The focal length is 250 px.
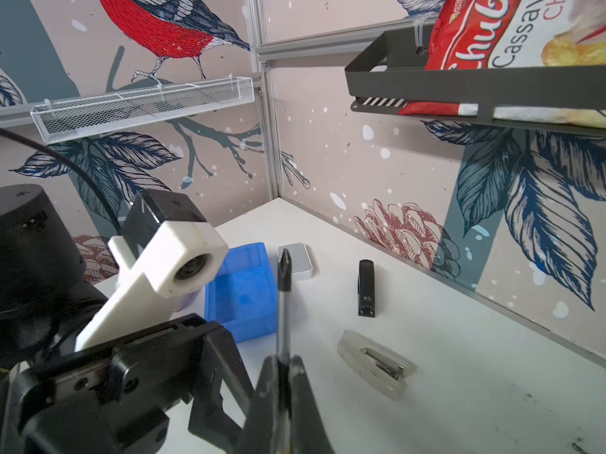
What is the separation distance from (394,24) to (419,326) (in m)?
0.48

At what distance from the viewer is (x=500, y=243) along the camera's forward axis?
49.2 cm

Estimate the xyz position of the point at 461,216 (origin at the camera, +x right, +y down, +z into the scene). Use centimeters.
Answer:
(30.5, -1.9, 52.4)

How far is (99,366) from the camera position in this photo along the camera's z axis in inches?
4.86

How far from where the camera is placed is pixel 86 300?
17.2cm

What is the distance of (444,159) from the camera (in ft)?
1.67

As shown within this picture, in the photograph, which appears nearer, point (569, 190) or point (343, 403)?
point (343, 403)

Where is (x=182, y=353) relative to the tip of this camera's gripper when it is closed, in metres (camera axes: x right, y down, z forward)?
(-0.068, 0.024, 0.059)

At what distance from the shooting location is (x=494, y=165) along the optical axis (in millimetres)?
456

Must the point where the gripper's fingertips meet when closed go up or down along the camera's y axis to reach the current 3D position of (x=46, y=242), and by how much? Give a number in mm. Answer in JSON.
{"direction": "up", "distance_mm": 41}

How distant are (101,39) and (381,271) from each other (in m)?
0.75

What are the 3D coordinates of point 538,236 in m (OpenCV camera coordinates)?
(0.381, 0.014, 0.449)

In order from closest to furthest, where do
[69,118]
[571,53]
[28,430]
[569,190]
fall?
[28,430] → [571,53] → [569,190] → [69,118]

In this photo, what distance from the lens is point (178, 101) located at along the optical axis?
59.8 cm

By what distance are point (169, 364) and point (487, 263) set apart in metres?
0.57

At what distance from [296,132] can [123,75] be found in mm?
450

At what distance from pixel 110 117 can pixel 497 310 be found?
0.85 m

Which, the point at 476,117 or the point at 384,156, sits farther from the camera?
the point at 384,156

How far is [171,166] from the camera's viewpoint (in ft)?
2.22

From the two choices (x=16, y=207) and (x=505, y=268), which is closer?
(x=16, y=207)

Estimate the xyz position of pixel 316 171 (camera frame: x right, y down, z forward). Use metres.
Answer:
(0.036, -0.157, 0.770)

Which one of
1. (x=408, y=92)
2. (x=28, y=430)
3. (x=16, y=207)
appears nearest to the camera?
(x=28, y=430)

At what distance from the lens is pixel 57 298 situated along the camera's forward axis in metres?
0.15

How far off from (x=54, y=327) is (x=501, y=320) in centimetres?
60.1

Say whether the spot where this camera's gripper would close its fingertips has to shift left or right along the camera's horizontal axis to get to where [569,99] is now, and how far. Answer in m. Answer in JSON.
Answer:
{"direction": "right", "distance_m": 0.247}

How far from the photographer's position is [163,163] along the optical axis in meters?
0.66

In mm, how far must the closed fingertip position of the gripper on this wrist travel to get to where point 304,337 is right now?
383
